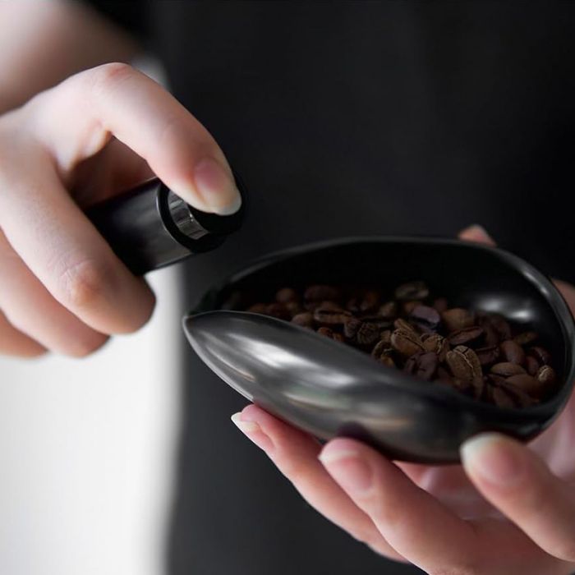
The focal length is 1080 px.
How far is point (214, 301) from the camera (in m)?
0.34
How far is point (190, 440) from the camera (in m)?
0.48
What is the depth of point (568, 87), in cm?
42.8
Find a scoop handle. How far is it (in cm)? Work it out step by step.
Location: (158, 226)
Opposite edges: (92, 223), (236, 229)
Apparent size = √((236 − 92)² + (229 − 223)²) = 144 px
True size ≈ 4.4 cm
Depth = focal length × true size / apparent size = 1080 × 4.4 / 144 = 33.0 cm
